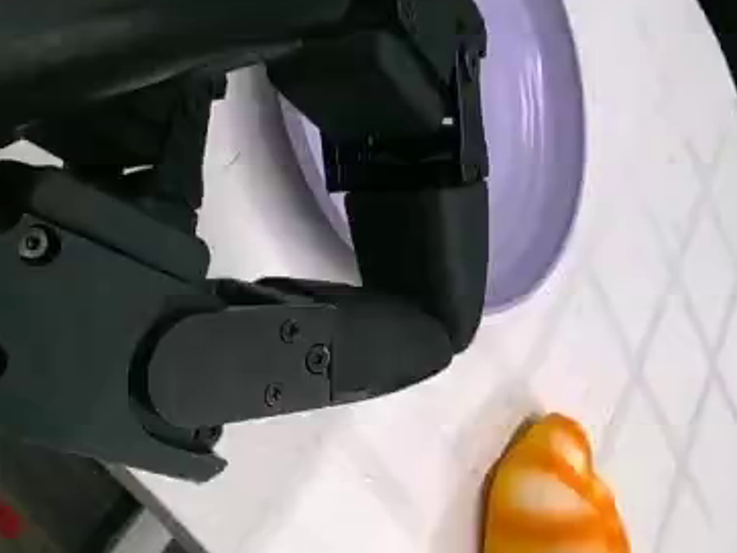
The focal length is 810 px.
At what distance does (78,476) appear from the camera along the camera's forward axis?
98.7 centimetres

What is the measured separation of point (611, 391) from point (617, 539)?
12.1cm

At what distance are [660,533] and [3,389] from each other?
19.72 inches

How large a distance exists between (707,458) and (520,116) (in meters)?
0.309

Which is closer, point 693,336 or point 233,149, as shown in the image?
point 233,149

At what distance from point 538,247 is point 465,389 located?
0.075 meters

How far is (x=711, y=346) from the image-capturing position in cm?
57.8

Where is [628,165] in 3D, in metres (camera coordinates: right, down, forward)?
(0.163, -0.070, 0.501)

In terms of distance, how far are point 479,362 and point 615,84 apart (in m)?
0.225

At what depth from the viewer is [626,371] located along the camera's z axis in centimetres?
48.4

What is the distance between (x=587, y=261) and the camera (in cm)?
45.7

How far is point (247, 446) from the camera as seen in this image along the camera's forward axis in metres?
0.276

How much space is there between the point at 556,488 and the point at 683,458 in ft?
0.700

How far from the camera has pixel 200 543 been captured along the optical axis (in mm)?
261

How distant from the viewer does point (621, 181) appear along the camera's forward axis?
1.623ft

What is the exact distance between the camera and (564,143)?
1.306ft

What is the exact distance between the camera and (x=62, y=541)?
962 mm

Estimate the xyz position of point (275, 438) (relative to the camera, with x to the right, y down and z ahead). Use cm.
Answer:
(-3.3, 5.7, 28.6)

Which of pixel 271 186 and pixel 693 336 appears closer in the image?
pixel 271 186

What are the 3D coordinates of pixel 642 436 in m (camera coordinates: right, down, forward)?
(0.167, 0.097, 0.494)
